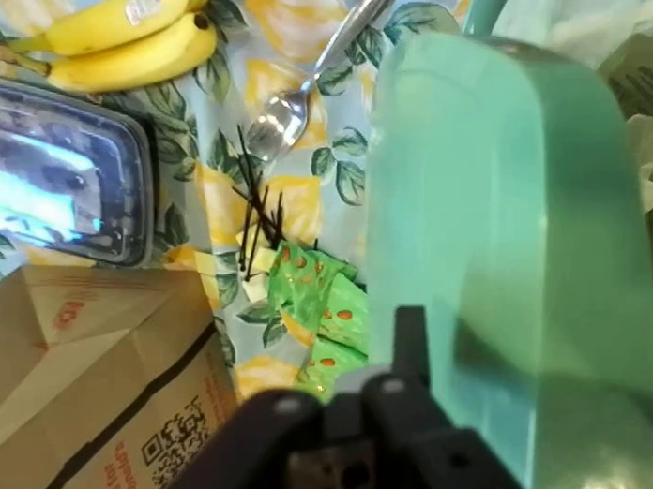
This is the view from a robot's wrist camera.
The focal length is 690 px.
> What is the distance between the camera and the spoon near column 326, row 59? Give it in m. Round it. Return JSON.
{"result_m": 0.54}
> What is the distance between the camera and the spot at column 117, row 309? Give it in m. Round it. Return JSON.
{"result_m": 0.65}
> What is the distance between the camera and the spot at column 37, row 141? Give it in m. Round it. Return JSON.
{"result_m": 0.61}
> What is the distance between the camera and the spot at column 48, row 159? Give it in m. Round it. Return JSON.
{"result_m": 0.61}
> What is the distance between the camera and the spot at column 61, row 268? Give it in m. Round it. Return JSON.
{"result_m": 0.73}
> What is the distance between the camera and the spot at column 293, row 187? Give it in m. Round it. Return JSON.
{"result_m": 0.60}
